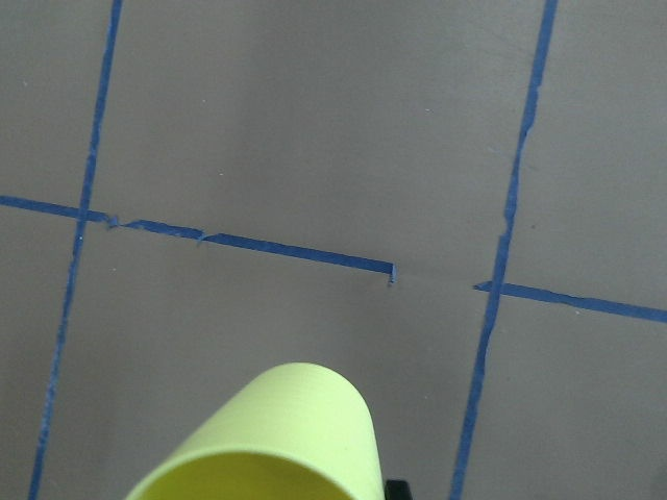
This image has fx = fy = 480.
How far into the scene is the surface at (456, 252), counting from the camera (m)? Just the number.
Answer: 0.425
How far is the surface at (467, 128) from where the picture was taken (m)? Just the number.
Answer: 0.425
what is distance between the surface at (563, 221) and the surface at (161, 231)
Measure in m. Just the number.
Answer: 0.365
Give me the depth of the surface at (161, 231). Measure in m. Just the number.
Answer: 0.459
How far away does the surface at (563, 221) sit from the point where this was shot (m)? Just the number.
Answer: 0.414
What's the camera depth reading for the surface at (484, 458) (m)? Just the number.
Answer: 0.420
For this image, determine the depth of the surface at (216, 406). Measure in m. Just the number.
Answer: 0.450
